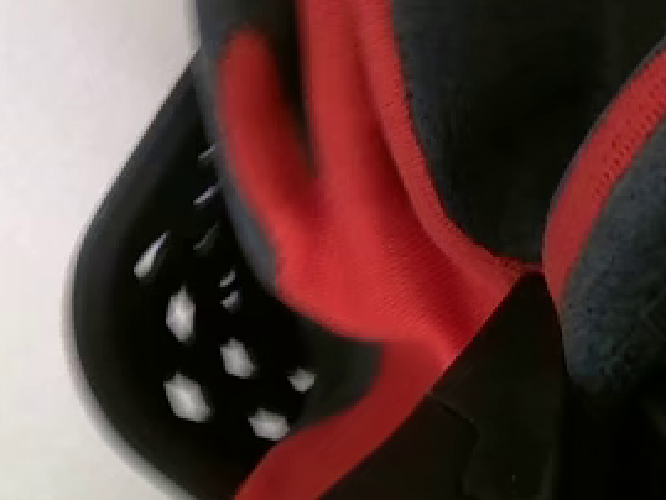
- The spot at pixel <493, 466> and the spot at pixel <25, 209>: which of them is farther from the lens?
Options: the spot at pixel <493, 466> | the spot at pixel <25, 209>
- the spot at pixel <25, 209>
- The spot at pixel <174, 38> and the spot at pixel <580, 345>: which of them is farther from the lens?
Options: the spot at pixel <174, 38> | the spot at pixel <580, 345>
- the spot at pixel <174, 38>
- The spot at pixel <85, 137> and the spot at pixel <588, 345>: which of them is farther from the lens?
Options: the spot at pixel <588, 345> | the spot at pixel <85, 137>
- the spot at pixel <85, 137>
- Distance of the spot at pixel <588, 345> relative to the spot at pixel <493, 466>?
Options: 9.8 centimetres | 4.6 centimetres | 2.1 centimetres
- 2.1 centimetres
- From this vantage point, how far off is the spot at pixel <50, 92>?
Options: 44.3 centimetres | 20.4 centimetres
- 20.4 centimetres
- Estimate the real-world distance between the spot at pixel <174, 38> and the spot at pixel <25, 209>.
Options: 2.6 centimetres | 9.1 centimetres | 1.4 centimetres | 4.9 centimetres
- 4.9 centimetres
